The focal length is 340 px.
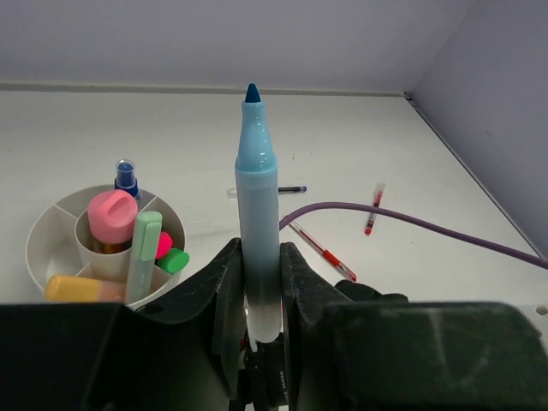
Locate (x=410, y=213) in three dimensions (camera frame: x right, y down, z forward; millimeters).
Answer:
(261, 6, 650)

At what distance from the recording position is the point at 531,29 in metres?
0.714

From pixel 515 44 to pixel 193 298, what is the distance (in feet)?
3.108

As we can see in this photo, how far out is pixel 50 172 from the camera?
46.1 cm

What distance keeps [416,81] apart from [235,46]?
580 mm

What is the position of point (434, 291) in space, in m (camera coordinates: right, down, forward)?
(0.262, 0.135, 0.552)

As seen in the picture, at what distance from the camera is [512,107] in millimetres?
763

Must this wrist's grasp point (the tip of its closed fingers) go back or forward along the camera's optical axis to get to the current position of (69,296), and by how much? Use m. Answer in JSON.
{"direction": "forward", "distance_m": 0.131}

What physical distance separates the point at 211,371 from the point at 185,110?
62.6cm

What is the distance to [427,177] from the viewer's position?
74.1 cm

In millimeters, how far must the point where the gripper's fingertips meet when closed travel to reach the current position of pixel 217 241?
340

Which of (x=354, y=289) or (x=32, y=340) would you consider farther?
(x=354, y=289)

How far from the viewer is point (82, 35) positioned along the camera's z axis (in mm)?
548

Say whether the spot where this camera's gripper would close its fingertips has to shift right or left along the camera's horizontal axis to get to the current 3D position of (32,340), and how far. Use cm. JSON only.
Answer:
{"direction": "left", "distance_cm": 1.8}

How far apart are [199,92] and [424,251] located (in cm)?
53.6

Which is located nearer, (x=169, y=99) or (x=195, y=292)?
(x=195, y=292)

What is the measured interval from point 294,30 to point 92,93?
413 mm

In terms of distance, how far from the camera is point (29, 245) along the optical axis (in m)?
0.323

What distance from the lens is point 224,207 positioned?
0.519 m

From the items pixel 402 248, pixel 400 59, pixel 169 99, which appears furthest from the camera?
pixel 400 59

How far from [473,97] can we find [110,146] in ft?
2.762

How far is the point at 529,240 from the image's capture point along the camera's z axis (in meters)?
0.730

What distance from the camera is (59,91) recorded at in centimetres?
57.4

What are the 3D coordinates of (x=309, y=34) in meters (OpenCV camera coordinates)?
(0.071, -0.375, 0.711)

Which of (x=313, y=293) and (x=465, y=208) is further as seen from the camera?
(x=465, y=208)

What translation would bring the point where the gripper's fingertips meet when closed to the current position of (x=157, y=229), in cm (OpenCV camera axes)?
(-9.9, 0.1, 14.5)

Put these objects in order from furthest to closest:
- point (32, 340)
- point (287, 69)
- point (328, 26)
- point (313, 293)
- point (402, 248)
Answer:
point (287, 69) > point (328, 26) > point (402, 248) > point (313, 293) > point (32, 340)
